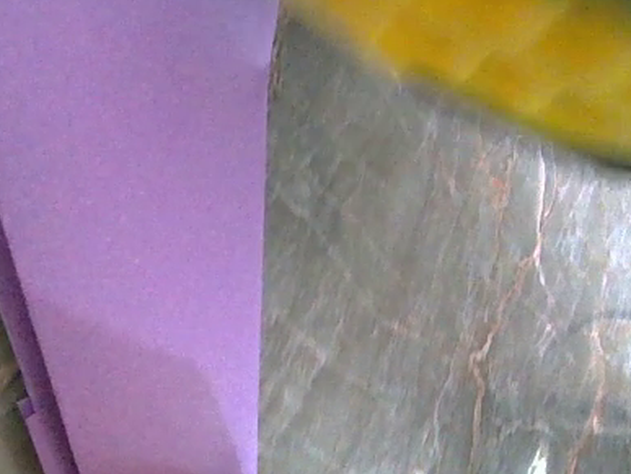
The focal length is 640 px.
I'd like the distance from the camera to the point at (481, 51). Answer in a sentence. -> The point at (481, 51) has a depth from the camera of 7.7 cm.
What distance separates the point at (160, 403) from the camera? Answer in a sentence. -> In this image, the depth of the point at (160, 403) is roughly 8.0 cm.
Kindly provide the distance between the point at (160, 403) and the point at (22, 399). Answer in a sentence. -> Measured point to point, the point at (160, 403) and the point at (22, 399) are 1.7 cm apart.
